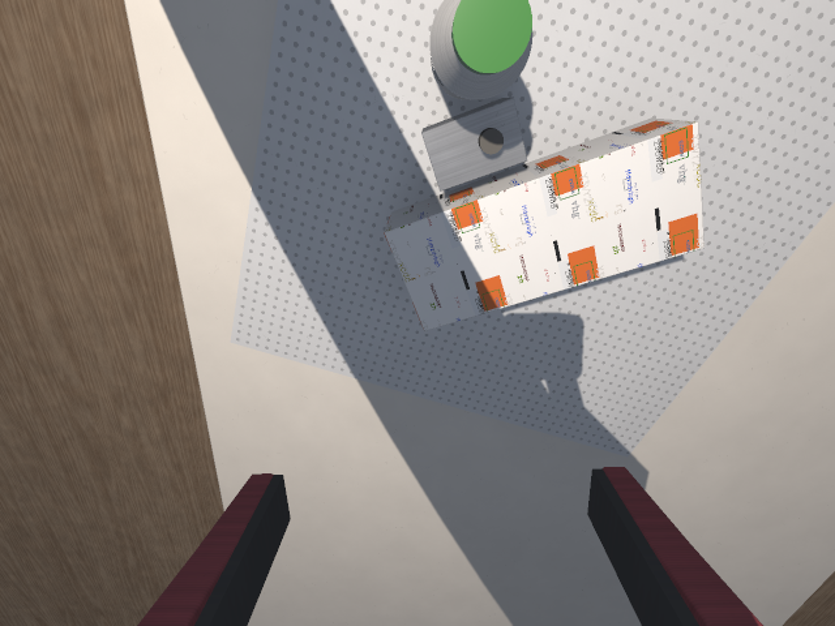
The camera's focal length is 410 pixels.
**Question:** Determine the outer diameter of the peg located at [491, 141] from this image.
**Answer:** 1.5 centimeters

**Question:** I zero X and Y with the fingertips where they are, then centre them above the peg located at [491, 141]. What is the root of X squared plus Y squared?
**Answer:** 6.4 centimeters

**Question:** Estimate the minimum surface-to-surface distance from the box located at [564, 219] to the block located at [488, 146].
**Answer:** 1.0 centimeters

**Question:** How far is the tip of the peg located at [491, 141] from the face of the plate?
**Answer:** 1.1 centimeters

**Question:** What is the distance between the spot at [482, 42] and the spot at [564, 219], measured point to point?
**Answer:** 13.9 centimeters

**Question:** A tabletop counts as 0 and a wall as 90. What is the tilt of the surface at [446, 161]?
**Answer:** 0 degrees

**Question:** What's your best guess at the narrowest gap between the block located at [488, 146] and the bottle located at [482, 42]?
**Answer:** 0.6 centimeters

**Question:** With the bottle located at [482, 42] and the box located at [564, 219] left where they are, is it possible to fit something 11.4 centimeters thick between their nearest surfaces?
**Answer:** No

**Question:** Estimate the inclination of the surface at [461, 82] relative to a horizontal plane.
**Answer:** 68 degrees

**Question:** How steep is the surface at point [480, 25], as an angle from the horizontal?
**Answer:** 0 degrees

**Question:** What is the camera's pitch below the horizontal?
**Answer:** 62 degrees

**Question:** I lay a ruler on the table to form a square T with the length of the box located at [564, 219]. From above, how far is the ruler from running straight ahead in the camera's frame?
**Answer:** 20 degrees

